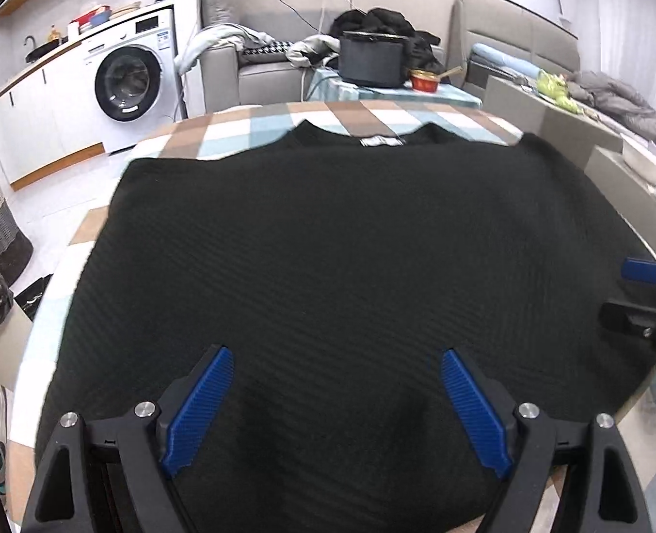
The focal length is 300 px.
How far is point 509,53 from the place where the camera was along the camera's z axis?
1993 millimetres

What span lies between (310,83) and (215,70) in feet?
1.797

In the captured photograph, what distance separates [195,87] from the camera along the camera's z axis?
1.395m

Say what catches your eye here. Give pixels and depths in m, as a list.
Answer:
- round table (267, 120): 0.416 m

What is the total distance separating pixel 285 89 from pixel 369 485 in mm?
1775

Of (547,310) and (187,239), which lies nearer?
(547,310)

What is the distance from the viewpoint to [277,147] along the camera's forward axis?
0.311 m

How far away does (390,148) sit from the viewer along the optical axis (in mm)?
300

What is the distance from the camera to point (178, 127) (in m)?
0.423

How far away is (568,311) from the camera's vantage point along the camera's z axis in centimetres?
15.5

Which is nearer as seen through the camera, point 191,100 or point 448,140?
point 448,140

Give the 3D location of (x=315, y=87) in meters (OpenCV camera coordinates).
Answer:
(-0.068, -0.898, 1.303)

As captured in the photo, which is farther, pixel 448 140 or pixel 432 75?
pixel 432 75

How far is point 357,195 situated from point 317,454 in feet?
0.619

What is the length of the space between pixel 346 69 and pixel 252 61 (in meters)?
0.868

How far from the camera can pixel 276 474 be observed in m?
0.102

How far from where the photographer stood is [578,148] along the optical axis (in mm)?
622

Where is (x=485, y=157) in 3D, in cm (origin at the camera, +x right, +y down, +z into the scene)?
(18.2, -12.8, 29.5)
